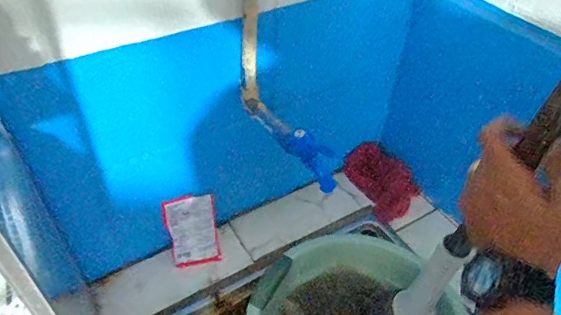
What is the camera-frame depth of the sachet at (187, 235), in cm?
77.3
